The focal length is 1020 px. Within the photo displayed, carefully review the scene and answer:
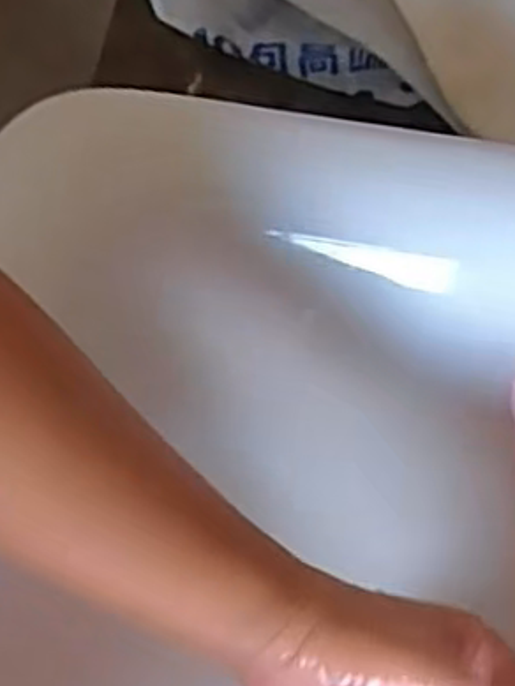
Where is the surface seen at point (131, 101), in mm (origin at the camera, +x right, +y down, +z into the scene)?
(-49, -94, 440)

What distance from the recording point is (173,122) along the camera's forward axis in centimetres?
43.9

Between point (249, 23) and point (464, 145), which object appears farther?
point (249, 23)

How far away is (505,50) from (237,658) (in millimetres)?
299

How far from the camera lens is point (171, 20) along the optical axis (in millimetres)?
569

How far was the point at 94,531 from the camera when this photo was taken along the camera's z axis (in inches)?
13.04

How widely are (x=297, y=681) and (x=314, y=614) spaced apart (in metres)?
0.027

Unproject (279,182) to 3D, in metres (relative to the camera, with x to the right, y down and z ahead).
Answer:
(0.010, -0.064, 0.434)

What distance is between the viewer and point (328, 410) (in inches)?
17.35

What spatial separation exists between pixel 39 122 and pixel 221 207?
0.078 m

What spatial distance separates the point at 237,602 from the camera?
33.5 centimetres

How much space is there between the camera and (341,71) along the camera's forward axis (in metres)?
0.529

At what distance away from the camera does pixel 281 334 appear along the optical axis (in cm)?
44.1

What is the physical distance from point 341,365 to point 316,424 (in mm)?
27

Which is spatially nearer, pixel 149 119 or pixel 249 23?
pixel 149 119

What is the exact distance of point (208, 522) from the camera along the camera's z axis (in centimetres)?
34.0

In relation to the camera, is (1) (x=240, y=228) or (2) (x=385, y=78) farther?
(2) (x=385, y=78)

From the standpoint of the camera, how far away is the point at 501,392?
0.421 m

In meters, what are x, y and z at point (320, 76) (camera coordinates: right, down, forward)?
(0.033, -0.129, 0.532)

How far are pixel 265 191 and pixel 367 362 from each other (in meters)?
0.081

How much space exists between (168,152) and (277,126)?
0.046 metres
